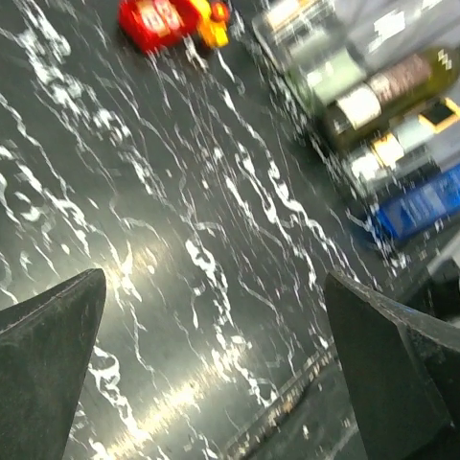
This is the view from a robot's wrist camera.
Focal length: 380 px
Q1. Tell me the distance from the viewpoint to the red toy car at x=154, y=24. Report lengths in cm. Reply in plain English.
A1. The range from the camera to the red toy car at x=154, y=24 is 50.8 cm.

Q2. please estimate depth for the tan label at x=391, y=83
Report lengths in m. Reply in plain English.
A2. The distance between the lens and the tan label at x=391, y=83 is 0.527 m.

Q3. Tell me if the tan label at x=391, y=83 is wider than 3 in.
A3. No.

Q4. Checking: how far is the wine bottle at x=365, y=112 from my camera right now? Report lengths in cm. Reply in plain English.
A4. The wine bottle at x=365, y=112 is at a depth of 53.7 cm.

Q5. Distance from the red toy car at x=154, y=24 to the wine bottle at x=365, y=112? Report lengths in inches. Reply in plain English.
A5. Between the wine bottle at x=365, y=112 and the red toy car at x=154, y=24, the distance is 12.6 in.

